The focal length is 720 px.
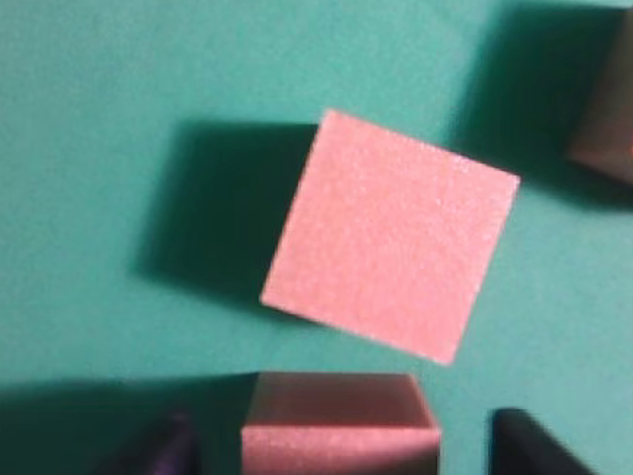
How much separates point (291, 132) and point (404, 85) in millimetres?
23

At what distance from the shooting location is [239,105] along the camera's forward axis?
0.436 ft

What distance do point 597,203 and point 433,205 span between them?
4.6 centimetres

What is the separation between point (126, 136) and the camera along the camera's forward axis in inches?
5.26

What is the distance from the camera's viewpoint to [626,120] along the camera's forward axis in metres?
0.111

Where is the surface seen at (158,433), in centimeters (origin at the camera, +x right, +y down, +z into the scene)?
(-2.2, 2.8, 10.3)

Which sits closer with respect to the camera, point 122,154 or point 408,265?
point 408,265

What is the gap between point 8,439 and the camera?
0.138 m

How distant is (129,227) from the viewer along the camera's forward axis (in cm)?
13.5

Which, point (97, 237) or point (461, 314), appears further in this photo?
point (97, 237)

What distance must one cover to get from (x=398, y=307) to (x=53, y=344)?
69 millimetres

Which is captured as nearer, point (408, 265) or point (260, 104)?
point (408, 265)

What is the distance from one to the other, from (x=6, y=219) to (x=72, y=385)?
0.108ft

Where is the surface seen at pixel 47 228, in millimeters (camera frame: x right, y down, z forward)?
(-49, -2, 135)

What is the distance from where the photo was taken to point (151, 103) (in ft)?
0.437

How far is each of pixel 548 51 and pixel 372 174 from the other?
5.1 cm

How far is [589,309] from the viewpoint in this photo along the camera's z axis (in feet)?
0.446

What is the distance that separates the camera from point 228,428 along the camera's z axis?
13.7 centimetres

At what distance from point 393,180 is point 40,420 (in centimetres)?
8.3

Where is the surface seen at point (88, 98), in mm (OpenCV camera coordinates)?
(-41, -25, 133)

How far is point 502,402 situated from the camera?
137mm
